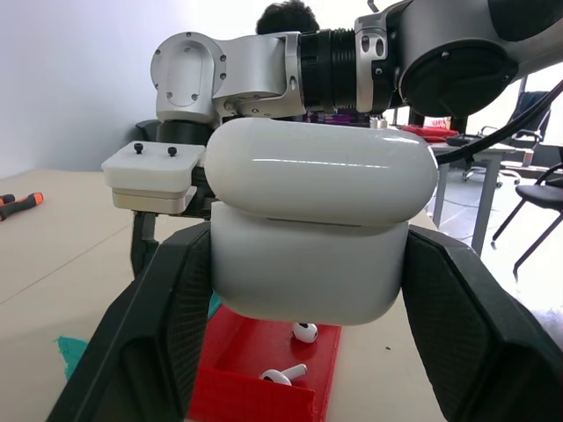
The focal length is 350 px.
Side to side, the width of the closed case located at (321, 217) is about 0.049 meters.
